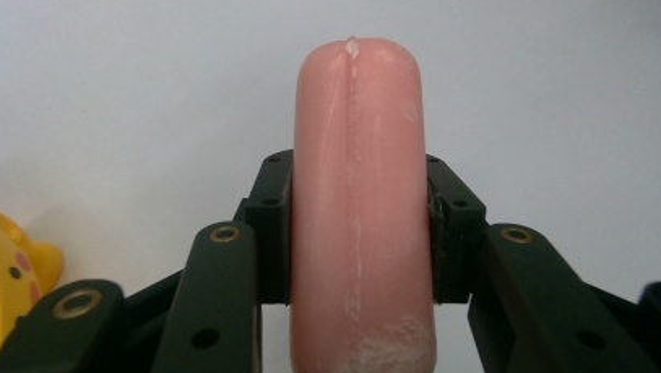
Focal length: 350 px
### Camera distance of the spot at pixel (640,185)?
about 22.2cm

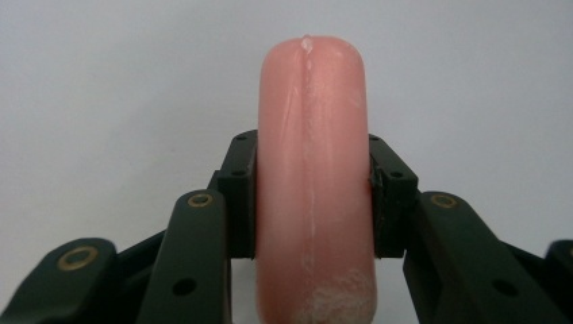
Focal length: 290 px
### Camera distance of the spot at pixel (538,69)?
about 16.3cm

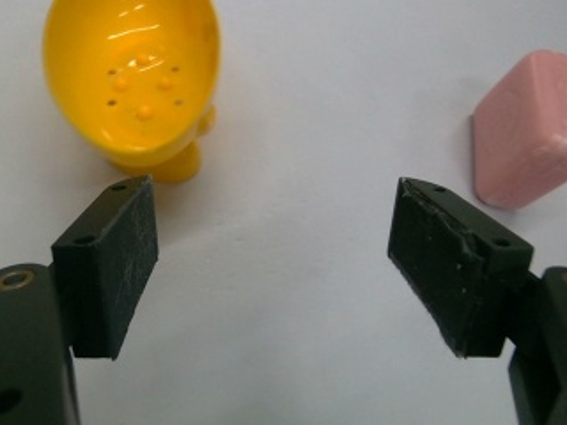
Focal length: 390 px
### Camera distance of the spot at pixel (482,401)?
about 17.5cm

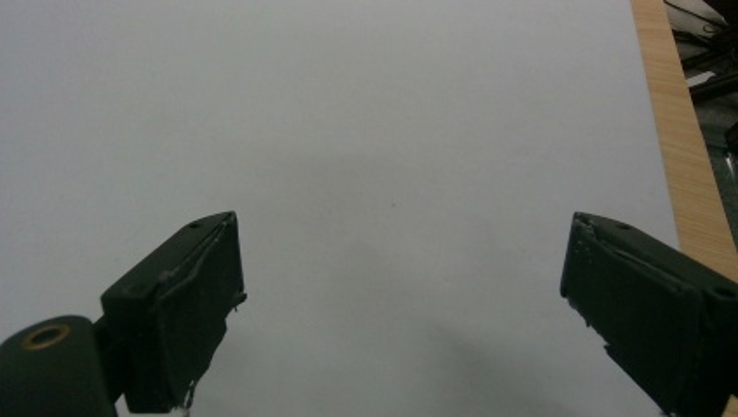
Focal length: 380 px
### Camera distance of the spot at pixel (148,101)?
about 19.2cm

